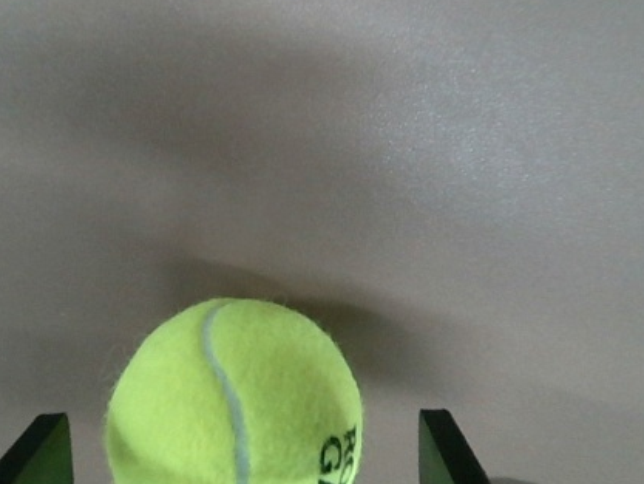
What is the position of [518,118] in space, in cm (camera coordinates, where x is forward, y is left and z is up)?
(17.5, -5.7, 3.6)

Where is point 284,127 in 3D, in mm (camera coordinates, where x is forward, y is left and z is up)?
(173, 11, 34)

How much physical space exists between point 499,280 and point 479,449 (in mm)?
57

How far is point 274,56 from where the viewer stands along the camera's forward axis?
6.62 inches

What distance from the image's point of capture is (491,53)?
170 mm

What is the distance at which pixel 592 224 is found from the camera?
183mm

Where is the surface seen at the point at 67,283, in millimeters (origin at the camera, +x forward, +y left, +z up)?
(183, 80, -13)

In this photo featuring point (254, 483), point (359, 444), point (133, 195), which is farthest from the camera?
point (133, 195)

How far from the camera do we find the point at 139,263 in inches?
7.16

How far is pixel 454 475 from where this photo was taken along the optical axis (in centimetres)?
12.3

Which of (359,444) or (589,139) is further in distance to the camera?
(589,139)

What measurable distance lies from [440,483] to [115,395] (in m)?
0.080

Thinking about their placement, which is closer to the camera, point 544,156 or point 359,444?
point 359,444

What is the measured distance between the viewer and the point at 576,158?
0.178 metres

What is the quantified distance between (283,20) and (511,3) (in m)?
0.064

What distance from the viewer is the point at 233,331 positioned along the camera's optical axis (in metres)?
0.147

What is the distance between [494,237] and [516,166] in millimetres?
22

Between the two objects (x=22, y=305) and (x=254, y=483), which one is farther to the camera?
(x=22, y=305)

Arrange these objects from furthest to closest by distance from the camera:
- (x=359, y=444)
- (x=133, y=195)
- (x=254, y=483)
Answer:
1. (x=133, y=195)
2. (x=359, y=444)
3. (x=254, y=483)

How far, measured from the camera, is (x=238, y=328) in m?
0.148

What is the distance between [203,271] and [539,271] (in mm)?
103

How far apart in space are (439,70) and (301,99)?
40mm

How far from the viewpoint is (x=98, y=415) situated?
0.193m
